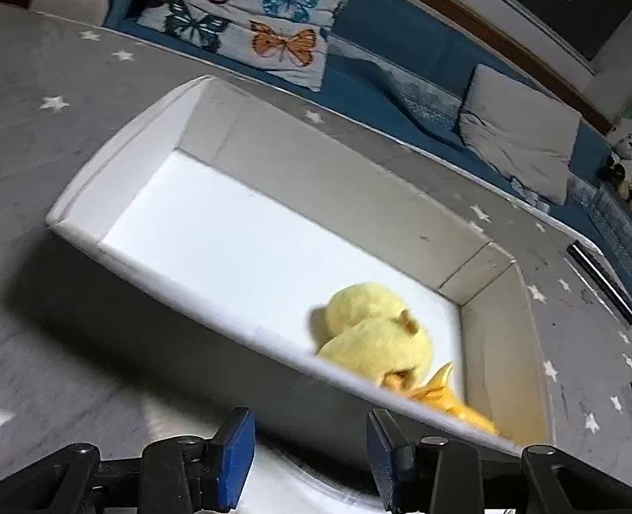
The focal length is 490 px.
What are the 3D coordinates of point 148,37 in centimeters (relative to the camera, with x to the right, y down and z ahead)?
(-46.2, -62.2, 122.3)

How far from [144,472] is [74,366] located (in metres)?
0.153

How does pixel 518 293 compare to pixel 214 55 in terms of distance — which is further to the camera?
pixel 214 55

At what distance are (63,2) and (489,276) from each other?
1.081 metres

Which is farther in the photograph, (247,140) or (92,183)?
(247,140)

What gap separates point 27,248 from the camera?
0.242m

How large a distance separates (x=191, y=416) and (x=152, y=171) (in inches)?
6.76

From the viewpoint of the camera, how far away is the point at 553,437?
0.244 m

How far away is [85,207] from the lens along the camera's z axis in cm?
20.9

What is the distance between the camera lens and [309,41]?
4.820 ft

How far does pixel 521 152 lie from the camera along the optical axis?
1.935m

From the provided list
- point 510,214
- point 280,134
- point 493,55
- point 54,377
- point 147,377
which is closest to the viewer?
point 54,377

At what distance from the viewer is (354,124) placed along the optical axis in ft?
1.911

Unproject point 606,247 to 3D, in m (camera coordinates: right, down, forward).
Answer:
(1.347, -0.070, 1.997)

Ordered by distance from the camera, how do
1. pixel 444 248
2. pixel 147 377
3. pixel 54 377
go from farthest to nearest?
1. pixel 444 248
2. pixel 147 377
3. pixel 54 377

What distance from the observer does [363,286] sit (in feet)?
0.961

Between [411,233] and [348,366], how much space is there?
0.502ft

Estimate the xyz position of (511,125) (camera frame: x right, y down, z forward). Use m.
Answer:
(0.821, -0.567, 1.912)

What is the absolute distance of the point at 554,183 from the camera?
198.0 centimetres

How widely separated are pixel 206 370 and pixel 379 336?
94 millimetres

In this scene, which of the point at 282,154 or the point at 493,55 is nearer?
the point at 282,154

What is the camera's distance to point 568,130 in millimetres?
1952

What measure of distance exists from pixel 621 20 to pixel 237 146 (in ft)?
10.817
